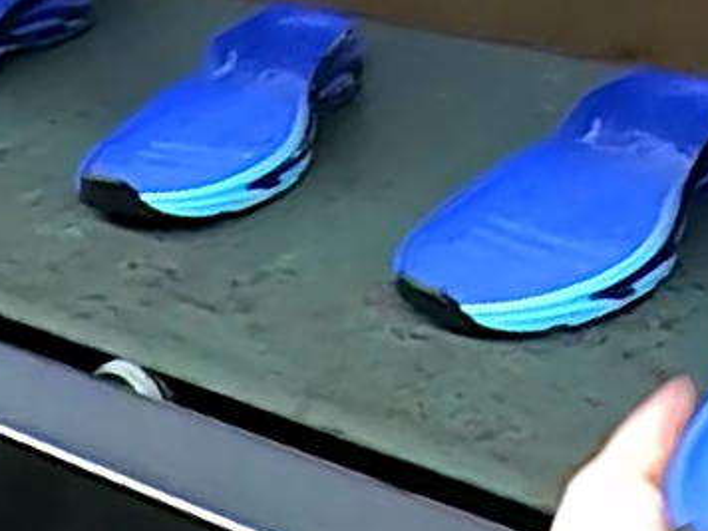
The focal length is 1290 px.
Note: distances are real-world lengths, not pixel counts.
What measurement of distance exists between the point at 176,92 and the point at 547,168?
19.0 cm

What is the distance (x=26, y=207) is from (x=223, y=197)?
0.10 meters

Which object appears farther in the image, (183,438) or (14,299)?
(14,299)

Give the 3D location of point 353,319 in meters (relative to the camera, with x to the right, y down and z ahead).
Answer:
(0.000, 0.021, 0.503)

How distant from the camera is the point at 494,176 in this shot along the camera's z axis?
1.802ft

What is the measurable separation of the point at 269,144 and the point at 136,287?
110 mm

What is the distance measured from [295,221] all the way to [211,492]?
7.68 inches

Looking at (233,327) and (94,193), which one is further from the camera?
(94,193)

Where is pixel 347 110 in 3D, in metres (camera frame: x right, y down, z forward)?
(-0.004, -0.081, 0.673)

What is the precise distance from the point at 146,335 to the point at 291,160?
0.13 meters

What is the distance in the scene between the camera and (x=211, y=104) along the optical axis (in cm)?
63.5

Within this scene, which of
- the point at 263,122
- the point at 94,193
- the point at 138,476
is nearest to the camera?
the point at 138,476

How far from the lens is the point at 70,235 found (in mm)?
562

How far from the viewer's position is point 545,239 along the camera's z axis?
1.716 feet

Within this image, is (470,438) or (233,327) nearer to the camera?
(470,438)

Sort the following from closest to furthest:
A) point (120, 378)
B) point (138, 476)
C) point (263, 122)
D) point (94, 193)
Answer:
point (138, 476)
point (120, 378)
point (94, 193)
point (263, 122)

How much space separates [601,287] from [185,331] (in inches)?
6.23

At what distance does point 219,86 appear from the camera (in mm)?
649

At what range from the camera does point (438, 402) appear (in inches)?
17.98

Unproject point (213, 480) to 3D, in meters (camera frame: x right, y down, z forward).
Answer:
(-0.044, 0.067, 0.405)

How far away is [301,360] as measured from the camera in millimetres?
475

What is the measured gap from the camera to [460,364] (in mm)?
475

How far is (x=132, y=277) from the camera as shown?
1.747 feet
